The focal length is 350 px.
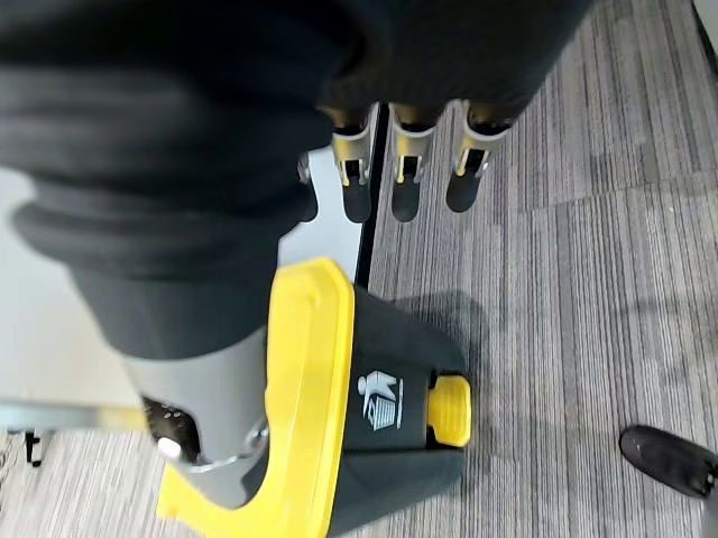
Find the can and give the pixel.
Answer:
[359,415]

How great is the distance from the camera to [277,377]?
0.427 metres

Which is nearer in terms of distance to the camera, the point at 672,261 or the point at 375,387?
the point at 375,387

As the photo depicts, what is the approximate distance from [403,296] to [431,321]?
0.099 metres

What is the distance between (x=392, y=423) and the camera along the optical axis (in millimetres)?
450

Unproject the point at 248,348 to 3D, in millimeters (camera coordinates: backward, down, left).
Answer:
(-60, 11, 16)

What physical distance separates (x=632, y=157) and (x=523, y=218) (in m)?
0.195

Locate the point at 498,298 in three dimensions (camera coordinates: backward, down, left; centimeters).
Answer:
(-69.4, 2.9, -31.0)

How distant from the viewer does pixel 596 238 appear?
617 mm

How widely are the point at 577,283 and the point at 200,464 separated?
0.704 m

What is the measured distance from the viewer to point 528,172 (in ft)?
2.395

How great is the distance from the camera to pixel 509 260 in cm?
70.0

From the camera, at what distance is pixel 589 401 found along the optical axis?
0.556 metres

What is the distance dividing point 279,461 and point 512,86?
40.2 centimetres

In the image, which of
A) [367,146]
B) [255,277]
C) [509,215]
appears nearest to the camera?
[255,277]

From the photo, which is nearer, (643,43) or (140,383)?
(140,383)

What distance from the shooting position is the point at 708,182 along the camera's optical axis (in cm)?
53.8

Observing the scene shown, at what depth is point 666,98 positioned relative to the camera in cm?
60.6
